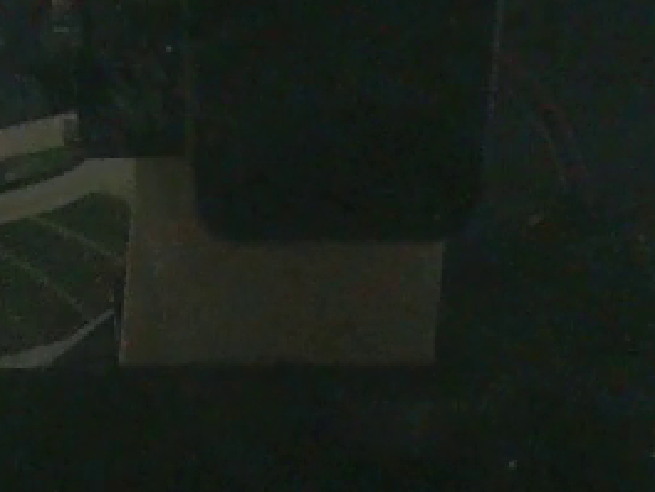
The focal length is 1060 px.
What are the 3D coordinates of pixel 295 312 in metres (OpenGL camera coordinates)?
(-0.002, -0.005, -0.077)

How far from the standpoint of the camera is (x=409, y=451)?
78mm

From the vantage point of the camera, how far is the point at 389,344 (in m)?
0.077

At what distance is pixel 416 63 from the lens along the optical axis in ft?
0.247

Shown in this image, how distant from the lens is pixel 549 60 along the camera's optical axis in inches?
2.99

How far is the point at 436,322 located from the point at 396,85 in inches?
0.67

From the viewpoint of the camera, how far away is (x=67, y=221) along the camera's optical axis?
0.076 meters

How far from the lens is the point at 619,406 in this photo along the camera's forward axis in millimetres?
78

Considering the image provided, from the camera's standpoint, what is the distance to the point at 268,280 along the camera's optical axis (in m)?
0.076

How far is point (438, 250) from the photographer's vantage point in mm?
77

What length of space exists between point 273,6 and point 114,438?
33 millimetres

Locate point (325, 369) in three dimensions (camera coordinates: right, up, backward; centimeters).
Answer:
(0.0, -0.9, -7.7)

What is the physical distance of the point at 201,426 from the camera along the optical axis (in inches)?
3.04

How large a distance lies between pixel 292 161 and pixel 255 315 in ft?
0.037

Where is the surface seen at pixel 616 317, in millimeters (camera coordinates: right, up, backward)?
(21, -5, -78)

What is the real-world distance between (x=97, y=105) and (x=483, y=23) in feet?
0.090
